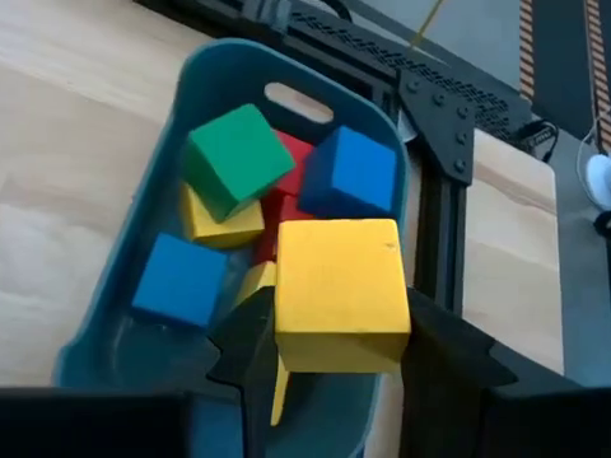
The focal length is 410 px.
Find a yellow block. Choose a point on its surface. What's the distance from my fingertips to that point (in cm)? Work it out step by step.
Where the fingertips would meet: at (338, 300), depth ≈ 10.9 cm
Yellow block: at (341, 300), depth ≈ 9.1 cm
Ahead = object depth − fingertip depth = 9.1 − 10.9 = -1.8 cm
Right of the fingertips ≈ -0.1 cm
Down from the fingertips ≈ -0.3 cm
Straight-line distance = √(ahead² + right² + down²) = √((-1.8)² + (-0.1)² + (-0.3)²) = 1.8 cm
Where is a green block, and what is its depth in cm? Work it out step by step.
Location: (237, 154)
Opposite edges: (193, 187), (272, 132)
Span in the image = √((272 − 193)² + (187 − 132)²) = 96 px
Real span ≈ 3.7 cm
Distance = focal length × real span ÷ span in the image = 410 × 3.7 ÷ 96 = 15.8 cm
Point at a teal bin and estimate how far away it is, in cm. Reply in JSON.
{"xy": [126, 355], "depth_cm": 16.5}
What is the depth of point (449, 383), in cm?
7.1
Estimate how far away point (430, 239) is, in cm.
23.8
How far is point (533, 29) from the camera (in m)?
2.004
